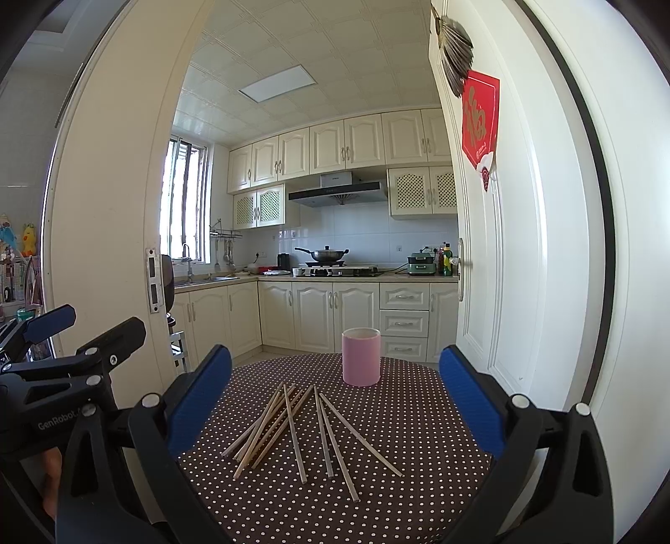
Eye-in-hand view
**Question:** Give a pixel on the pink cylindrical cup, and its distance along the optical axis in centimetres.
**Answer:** [361, 356], 48.7 centimeters

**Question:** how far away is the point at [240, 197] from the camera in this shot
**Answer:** 278.9 centimeters

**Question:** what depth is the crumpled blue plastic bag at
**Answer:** No crumpled blue plastic bag visible

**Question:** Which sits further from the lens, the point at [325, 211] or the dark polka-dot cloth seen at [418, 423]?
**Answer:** The point at [325, 211]

